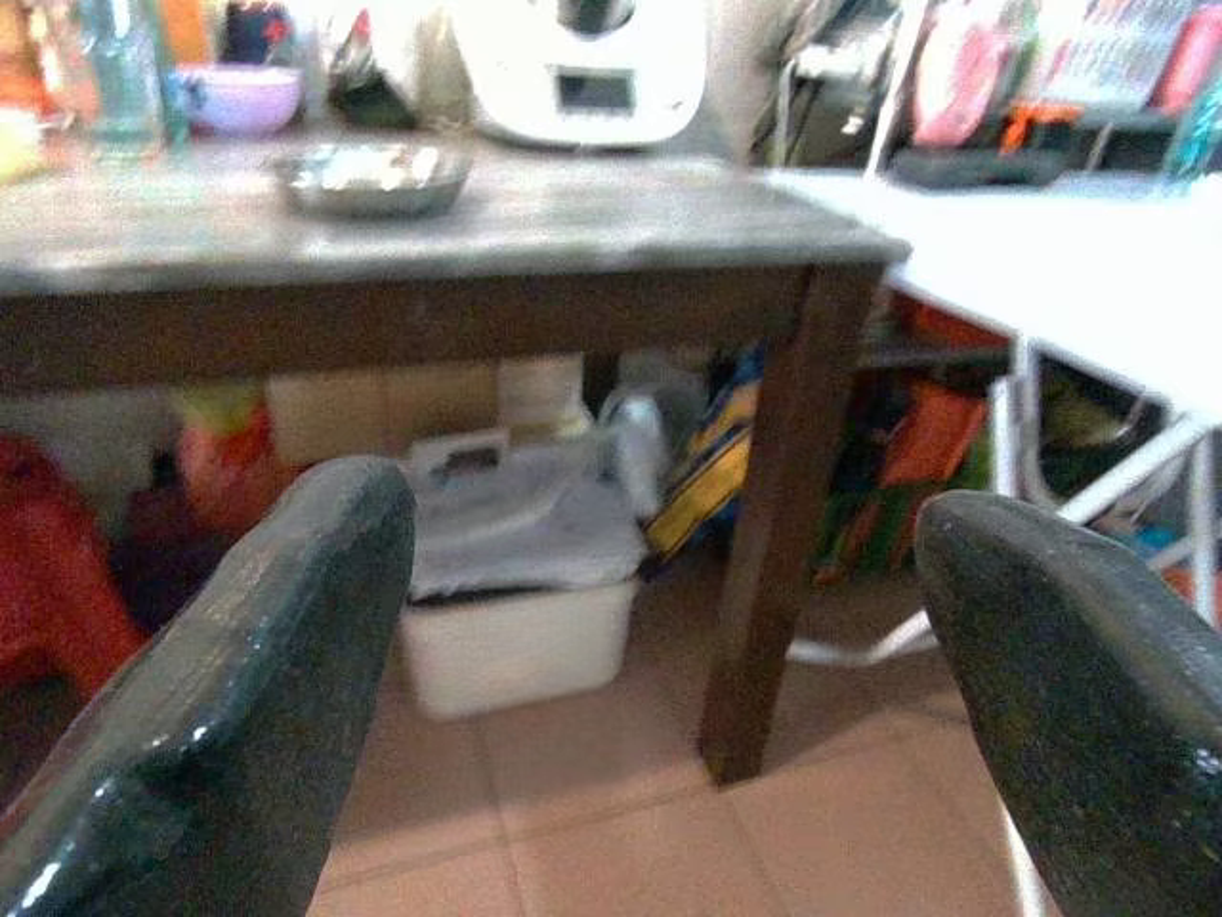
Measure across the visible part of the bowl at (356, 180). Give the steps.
Physical size ≈ 13.7 cm
Edges: (279, 180), (464, 180)
Apparent size = 464 - 279 = 185 px
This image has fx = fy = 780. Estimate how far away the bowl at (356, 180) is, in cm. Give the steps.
Distance from the camera = focal length · physical size / apparent size = 780 · 13.7 / 185 = 57.8 cm
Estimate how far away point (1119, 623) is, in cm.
6.8
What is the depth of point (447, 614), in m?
0.951
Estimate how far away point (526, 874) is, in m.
0.877
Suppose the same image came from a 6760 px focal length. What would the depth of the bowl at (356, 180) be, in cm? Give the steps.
Distance from the camera = focal length · physical size / apparent size = 6760 · 13.7 / 185 = 500.6 cm
